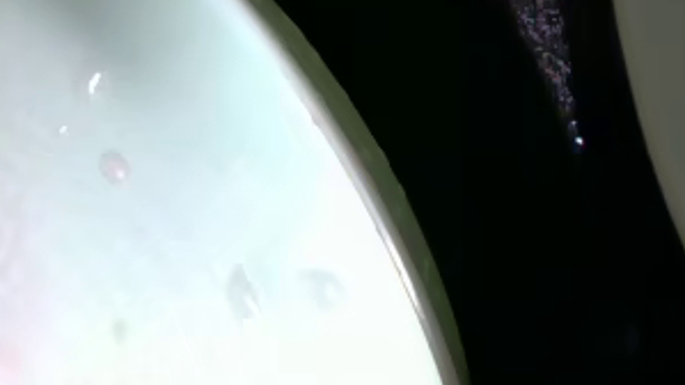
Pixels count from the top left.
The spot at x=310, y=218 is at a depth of 97 millimeters.
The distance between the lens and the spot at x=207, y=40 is 95 millimeters.
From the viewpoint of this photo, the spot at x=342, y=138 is 89 millimeters away.
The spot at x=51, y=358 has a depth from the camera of 128 millimeters.
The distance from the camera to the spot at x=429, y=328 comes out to 88 millimeters.
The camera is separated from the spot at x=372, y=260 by 95 millimeters.
